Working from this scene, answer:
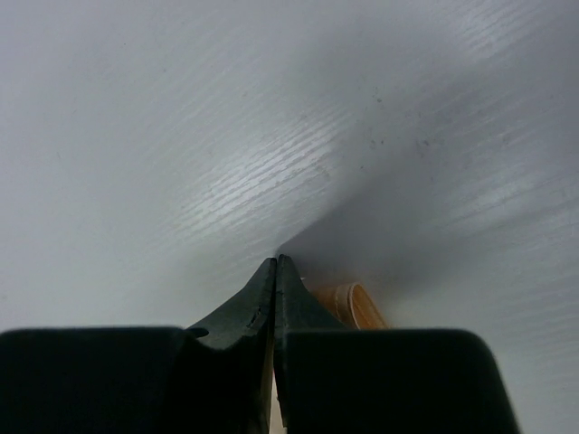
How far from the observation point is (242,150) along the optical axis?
13.9cm

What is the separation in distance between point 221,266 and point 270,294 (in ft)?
0.199

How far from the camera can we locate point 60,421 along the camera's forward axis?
0.029 metres

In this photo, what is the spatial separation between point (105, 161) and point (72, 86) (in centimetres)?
3.4

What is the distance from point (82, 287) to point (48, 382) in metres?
0.185

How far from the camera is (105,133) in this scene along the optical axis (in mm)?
154

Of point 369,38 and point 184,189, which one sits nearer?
point 369,38

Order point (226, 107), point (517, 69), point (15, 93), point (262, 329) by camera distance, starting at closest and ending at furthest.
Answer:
1. point (262, 329)
2. point (517, 69)
3. point (226, 107)
4. point (15, 93)

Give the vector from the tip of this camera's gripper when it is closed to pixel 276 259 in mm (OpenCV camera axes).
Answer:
(-1, -4, -10)

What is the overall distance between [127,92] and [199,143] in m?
0.037

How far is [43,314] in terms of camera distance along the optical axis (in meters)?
0.209

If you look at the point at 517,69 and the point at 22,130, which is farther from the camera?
the point at 22,130

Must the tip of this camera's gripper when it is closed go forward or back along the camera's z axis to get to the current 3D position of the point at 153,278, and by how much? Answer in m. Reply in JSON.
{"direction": "forward", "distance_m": 0.024}

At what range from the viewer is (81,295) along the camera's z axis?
19.3 cm

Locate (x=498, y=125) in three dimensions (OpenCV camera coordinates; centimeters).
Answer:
(6.5, -3.0, 11.1)

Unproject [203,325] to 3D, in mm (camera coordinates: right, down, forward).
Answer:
(-20, 24, 79)

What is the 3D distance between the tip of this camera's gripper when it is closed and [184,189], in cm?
5.2

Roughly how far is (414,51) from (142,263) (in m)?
0.147

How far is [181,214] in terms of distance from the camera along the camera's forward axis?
0.157 m

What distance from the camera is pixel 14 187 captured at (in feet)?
0.596

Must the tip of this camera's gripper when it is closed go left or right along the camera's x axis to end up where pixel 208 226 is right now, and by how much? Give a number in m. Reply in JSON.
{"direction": "left", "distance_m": 0.031}

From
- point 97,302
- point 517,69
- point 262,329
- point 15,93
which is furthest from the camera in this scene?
point 97,302

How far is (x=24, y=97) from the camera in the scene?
6.33 inches

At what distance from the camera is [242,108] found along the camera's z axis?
0.436 ft

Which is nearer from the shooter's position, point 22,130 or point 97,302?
point 22,130

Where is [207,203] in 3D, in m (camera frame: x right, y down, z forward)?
(-0.035, -0.007, 0.151)

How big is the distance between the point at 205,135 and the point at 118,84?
0.142ft
